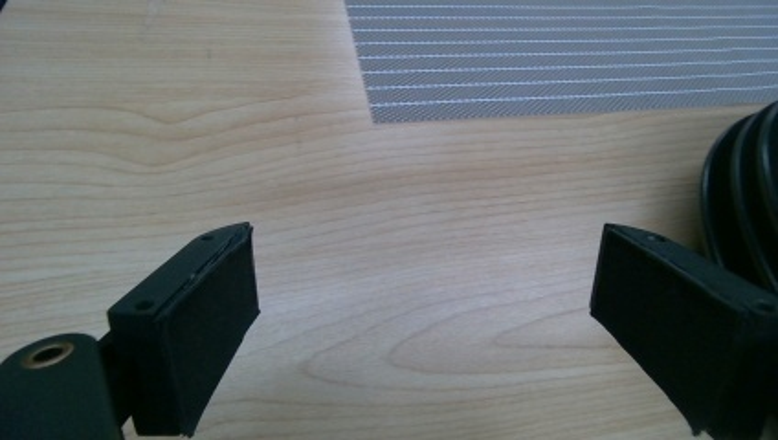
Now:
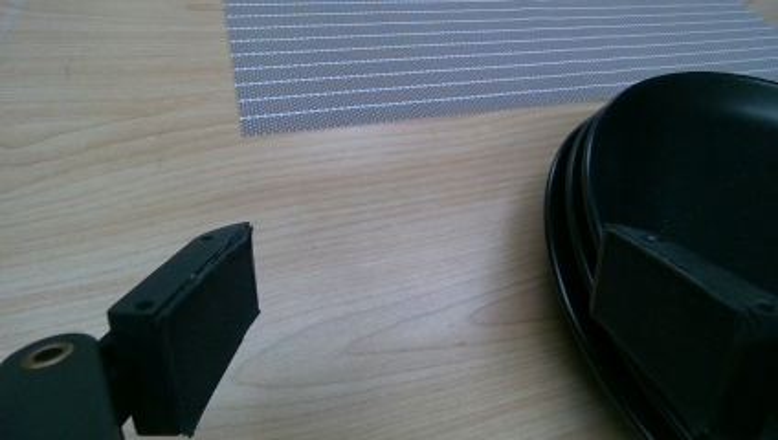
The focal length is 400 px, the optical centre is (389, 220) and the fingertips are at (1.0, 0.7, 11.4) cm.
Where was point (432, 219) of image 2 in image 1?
[566, 216]
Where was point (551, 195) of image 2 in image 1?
[707, 197]
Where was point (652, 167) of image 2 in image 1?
out of view
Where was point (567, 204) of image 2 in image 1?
[736, 206]
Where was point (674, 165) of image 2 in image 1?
out of view
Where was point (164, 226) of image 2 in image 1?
[308, 205]
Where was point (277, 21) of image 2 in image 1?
[396, 12]
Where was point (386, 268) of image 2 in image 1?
[525, 262]
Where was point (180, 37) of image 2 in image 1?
[306, 25]
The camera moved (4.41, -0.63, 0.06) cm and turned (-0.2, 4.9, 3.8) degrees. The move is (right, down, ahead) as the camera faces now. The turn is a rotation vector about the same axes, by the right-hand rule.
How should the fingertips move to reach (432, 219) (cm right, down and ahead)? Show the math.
Match in image 1: (566, 216)
Lens distortion: small
With the camera's turn undone = (566, 216) rotated by (0.2, -4.9, -3.8) degrees = (526, 205)
Parallax in x = 526 − 432 = 94 px
Pixels from centre = 526 − 389 = 137 px
Depth = (focal length × move right − pixels from centre × move ahead) / parallax = (400 × 4.41 − 137 × 0.06) / 94 = (1764 − 8.22) / 94 = 1755.78 / 94 = 18.7 cm
Right of the camera = (x − centre x) × depth / focal length = (432 − 389) × 18.7 / 400 = 2.0 cm
Down from the camera = (y − centre y) × depth / focal length = (219 − 220) × 18.7 / 400 = 0.0 cm
Offset = (right, down, depth) − fingertips = (2.0, 0.0, 18.7) − (1.0, 0.7, 11.4) = (1.0, -0.7, 7.3) cm
Would closing now pinch that exact spot? no
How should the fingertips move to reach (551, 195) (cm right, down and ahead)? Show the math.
Match in image 1: (707, 197)
Lens distortion: small
With the camera's turn undone = (707, 197) rotated by (0.2, -4.9, -3.8) degrees = (653, 178)
Parallax in x = 653 − 551 = 102 px
Pixels from centre = 653 − 389 = 264 px
Depth = (focal length × move right − pixels from centre × move ahead) / parallax = (400 × 4.41 − 264 × 0.06) / 102 = (1764 − 15.84) / 102 = 1748.16 / 102 = 17.1 cm
Right of the camera = (x − centre x) × depth / focal length = (551 − 389) × 17.1 / 400 = 6.9 cm
Down from the camera = (y − centre y) × depth / focal length = (195 − 220) × 17.1 / 400 = -1.1 cm
Offset = (right, down, depth) − fingertips = (6.9, -1.1, 17.1) − (1.0, 0.7, 11.4) = (5.9, -1.8, 5.7) cm
Would closing now pinch that exact spot? no
